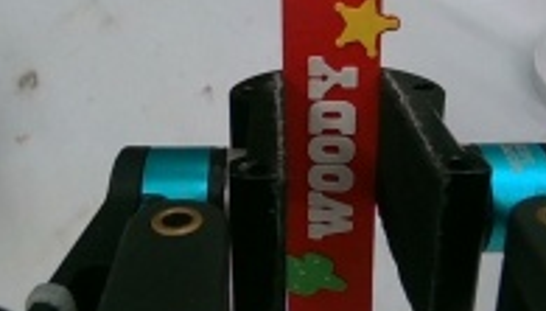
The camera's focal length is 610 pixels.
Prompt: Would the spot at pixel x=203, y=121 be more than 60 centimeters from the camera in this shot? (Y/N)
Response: N

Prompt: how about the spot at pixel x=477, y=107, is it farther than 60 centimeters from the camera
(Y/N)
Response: N

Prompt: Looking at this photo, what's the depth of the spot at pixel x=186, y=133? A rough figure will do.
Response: 35 centimeters

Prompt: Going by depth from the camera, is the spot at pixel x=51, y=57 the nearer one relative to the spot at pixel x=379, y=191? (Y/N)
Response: N

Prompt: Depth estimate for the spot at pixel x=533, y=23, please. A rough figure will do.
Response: 31 centimeters

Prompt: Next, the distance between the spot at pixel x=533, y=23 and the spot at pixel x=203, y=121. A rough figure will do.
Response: 19 centimeters

